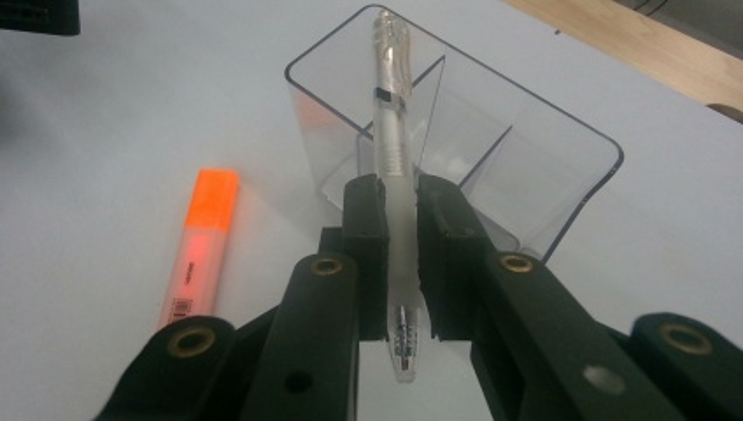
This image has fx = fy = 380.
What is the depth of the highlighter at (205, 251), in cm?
21.2
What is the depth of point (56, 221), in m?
0.235
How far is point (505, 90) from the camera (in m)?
0.162
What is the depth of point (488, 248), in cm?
7.8
